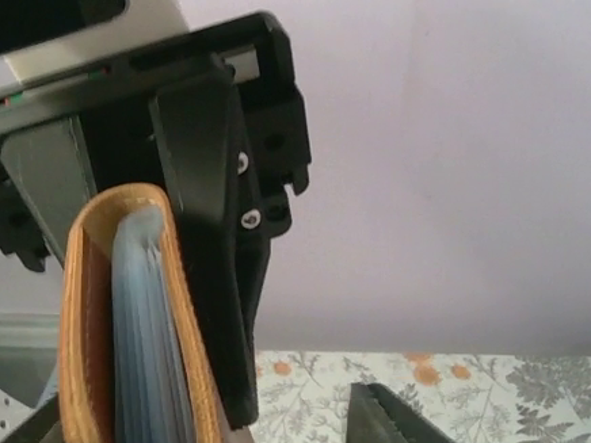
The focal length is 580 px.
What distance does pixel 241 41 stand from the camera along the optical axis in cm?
16.1

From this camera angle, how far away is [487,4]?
53.9cm

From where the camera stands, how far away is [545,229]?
0.671m

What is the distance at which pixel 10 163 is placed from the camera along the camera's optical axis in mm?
134

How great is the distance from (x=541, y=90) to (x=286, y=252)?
1.027 ft

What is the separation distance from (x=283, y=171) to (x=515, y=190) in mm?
515

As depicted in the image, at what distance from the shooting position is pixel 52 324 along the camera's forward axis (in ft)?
2.477

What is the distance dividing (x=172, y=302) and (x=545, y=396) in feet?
2.177

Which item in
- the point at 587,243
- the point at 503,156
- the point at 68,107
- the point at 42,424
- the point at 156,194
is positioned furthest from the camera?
the point at 587,243

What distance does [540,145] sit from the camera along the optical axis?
615mm

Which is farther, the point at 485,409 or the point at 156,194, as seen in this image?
the point at 485,409

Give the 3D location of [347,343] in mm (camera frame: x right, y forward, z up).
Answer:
(64, 770, -157)

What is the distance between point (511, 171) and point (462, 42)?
152 mm

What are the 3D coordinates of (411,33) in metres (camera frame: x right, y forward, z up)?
(0.105, 0.552, 0.175)

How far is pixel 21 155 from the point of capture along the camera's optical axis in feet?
0.442

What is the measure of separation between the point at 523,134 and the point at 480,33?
11.7 cm

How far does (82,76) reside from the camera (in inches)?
6.05

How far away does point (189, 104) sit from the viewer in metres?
0.139

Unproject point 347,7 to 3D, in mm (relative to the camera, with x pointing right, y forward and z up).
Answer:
(46, 539, 196)

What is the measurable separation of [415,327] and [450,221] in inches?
6.26

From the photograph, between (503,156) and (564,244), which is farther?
(564,244)

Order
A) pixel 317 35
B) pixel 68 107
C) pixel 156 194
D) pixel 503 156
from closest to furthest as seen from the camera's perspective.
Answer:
pixel 156 194 → pixel 68 107 → pixel 317 35 → pixel 503 156

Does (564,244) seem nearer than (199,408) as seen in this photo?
No
